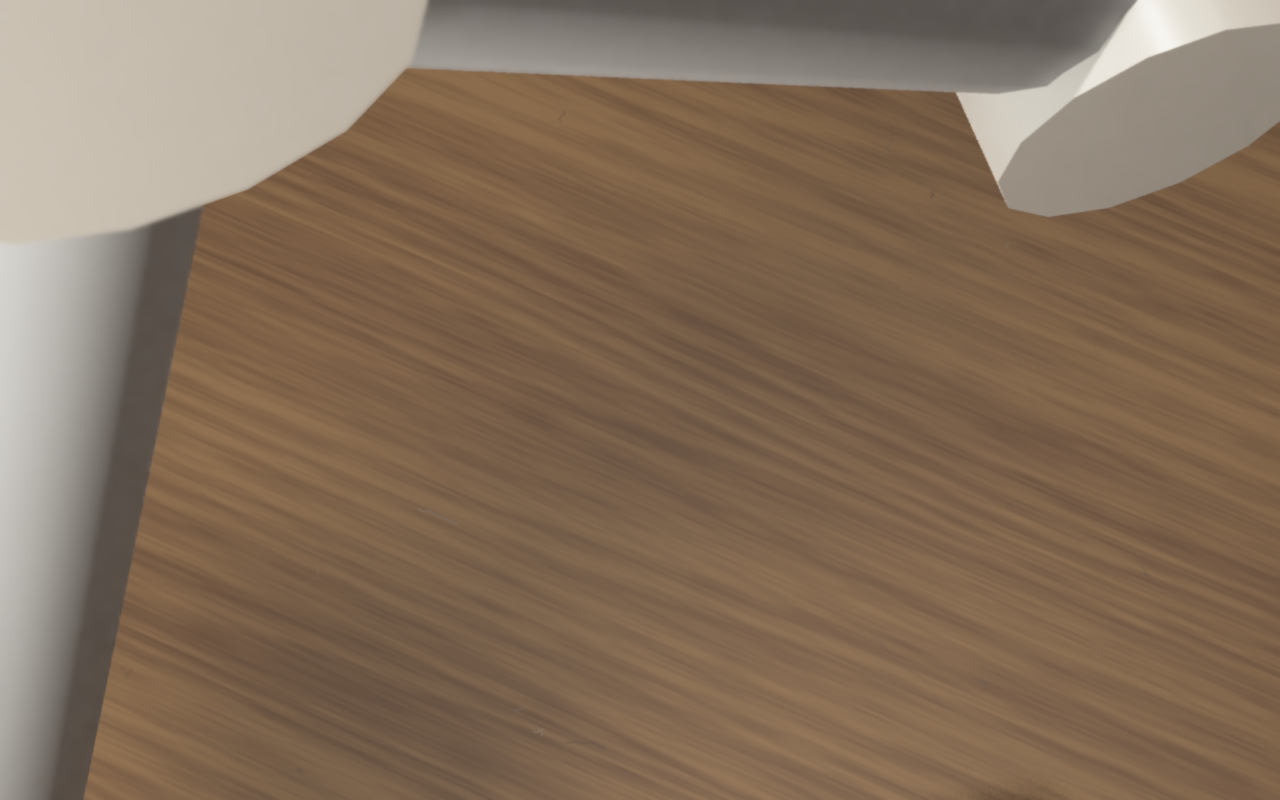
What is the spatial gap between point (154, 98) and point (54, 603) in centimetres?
14.7

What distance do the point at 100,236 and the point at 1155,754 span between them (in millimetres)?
544

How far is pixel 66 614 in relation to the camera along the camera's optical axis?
46.2 centimetres

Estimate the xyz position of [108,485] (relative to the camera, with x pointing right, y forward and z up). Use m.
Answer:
(-0.065, 0.429, -0.010)

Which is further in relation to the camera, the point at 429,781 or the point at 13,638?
the point at 429,781

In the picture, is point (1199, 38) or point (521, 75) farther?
point (521, 75)

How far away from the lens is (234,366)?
906 millimetres

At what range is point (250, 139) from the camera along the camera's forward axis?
0.337 meters

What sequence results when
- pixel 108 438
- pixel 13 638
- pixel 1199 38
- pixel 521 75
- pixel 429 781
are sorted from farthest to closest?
pixel 521 75
pixel 429 781
pixel 1199 38
pixel 13 638
pixel 108 438

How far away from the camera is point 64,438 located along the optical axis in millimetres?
408

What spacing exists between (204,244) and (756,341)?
147 mm

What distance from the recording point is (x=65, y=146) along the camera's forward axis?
32.4 centimetres

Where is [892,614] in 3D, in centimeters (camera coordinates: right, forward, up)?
(6.3, 88.0, -5.4)

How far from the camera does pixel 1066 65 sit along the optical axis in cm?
50.4

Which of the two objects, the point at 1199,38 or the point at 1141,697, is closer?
the point at 1199,38

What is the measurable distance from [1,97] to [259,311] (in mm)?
601

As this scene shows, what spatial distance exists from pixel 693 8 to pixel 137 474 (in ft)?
0.311

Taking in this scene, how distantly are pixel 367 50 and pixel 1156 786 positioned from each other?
0.570 meters

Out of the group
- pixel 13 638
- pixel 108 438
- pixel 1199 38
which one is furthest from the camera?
pixel 1199 38

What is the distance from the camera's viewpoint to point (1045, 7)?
482 millimetres

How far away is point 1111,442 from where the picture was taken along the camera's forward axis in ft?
2.938

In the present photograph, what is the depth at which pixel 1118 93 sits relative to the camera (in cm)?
51.1

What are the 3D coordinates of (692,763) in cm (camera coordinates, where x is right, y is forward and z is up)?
(1.3, 86.6, -9.0)
